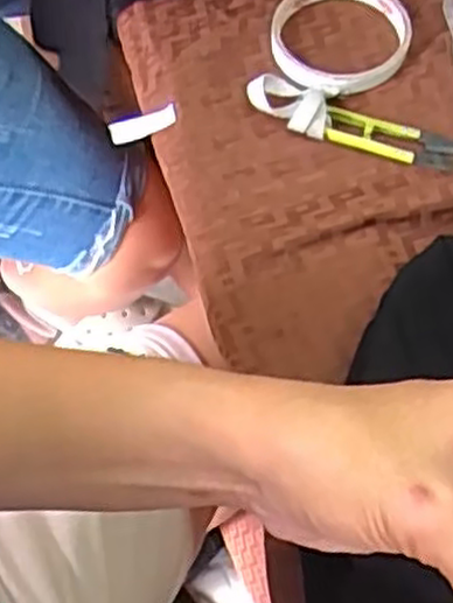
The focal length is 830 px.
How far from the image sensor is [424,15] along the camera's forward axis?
532 millimetres

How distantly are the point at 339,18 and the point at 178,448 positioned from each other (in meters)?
0.357

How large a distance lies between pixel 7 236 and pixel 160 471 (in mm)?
484

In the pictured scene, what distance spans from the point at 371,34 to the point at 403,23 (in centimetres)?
2.1

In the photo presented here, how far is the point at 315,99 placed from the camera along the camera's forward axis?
1.612 ft

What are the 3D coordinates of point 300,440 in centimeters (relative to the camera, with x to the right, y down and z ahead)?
(2.2, 4.2, 25.3)

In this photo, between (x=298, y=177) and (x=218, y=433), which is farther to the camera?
(x=298, y=177)

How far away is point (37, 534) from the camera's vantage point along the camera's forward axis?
0.491 metres

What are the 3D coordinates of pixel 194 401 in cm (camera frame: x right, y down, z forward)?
(-1.1, 3.3, 27.3)

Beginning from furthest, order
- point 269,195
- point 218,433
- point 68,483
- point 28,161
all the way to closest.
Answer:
point 28,161, point 269,195, point 68,483, point 218,433

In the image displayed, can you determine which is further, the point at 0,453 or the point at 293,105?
the point at 293,105

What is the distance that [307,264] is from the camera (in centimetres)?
45.9

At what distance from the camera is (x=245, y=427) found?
0.862ft

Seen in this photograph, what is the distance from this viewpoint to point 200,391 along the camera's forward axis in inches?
10.78

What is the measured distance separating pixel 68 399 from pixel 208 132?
253 millimetres

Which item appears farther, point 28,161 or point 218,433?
point 28,161

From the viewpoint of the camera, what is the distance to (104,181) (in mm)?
722

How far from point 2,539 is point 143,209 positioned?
346 mm

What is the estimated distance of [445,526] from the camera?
0.777 ft

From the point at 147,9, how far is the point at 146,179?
225 millimetres

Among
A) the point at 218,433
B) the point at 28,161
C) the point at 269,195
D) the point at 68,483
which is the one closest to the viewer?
the point at 218,433

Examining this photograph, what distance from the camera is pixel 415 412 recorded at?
0.261m

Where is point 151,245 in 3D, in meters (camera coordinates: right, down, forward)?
(-0.069, -0.051, 0.759)
